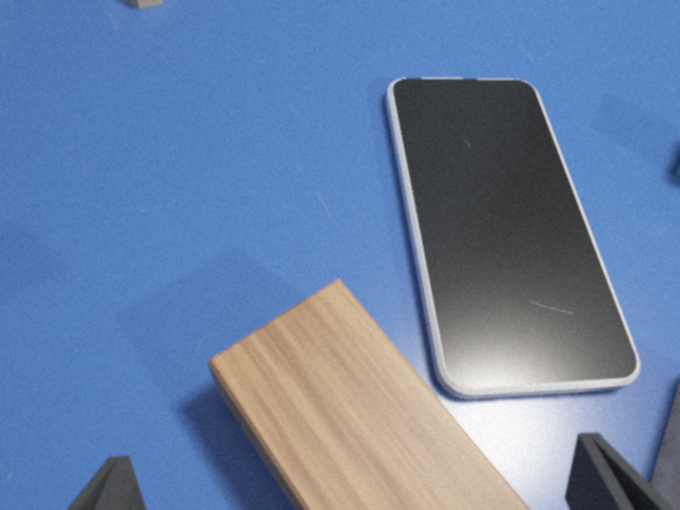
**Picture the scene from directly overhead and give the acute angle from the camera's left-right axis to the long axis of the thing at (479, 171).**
85 degrees.

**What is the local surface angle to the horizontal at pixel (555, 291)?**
0 degrees.

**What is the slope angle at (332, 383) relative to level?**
0 degrees.

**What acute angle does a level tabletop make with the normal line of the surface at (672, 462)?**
0 degrees.

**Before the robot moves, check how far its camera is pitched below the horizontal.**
59 degrees.

